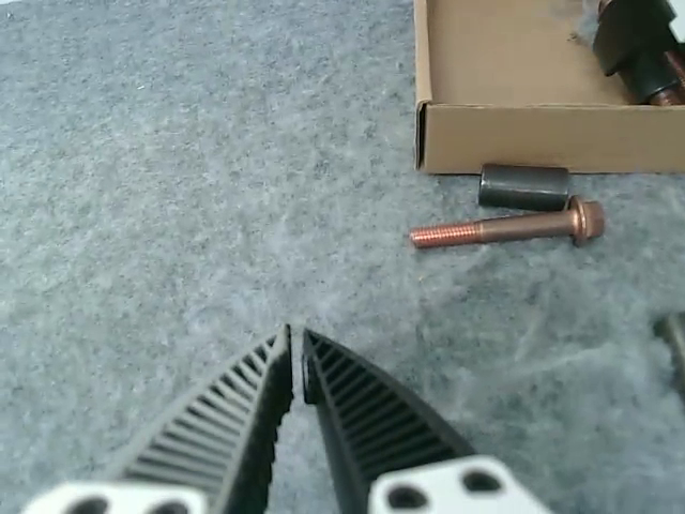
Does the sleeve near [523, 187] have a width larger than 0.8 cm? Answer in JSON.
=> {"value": true}
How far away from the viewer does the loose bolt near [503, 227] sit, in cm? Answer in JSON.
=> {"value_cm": 20.1}
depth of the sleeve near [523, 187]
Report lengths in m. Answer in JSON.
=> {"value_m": 0.205}
